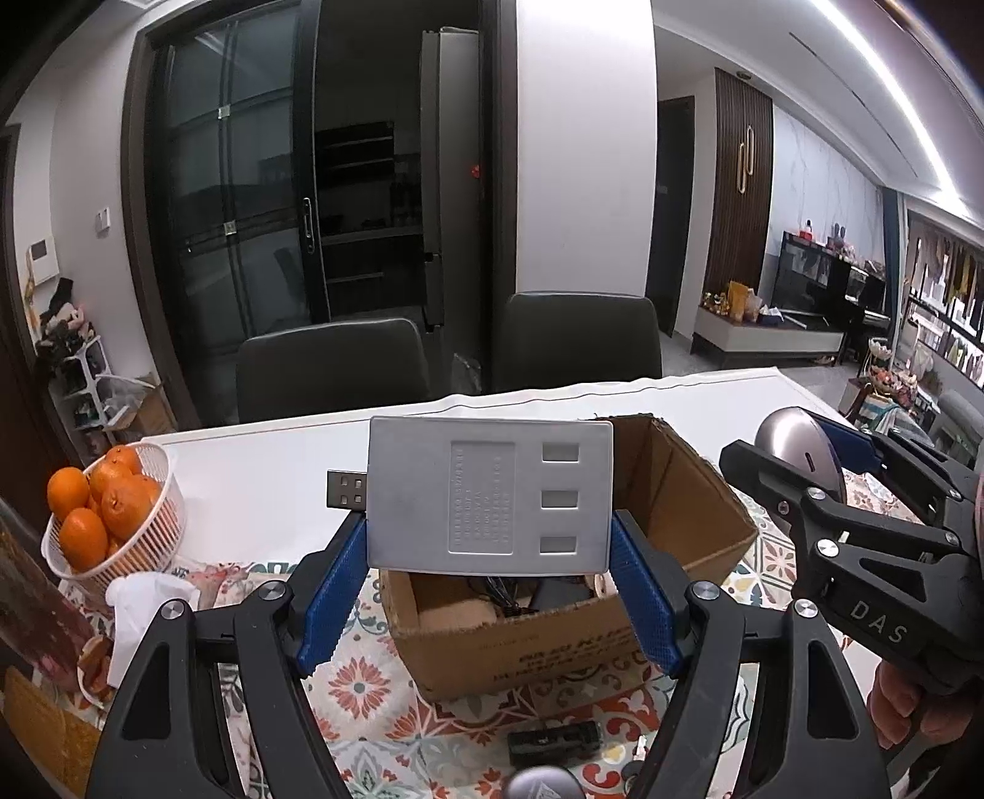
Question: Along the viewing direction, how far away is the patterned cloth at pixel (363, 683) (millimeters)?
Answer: The patterned cloth at pixel (363, 683) sits about 243 mm away.

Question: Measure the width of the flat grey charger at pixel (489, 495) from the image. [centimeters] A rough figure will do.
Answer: Something like 5 cm.

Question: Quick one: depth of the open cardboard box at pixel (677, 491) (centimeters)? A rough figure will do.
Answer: I'd say 28 cm.

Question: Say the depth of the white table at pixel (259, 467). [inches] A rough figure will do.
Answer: It's about 18 in away.

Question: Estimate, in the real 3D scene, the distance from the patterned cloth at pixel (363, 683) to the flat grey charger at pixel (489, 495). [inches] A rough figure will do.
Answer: It comes to 10 in.

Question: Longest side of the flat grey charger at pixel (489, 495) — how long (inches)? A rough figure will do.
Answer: Around 3 in long.

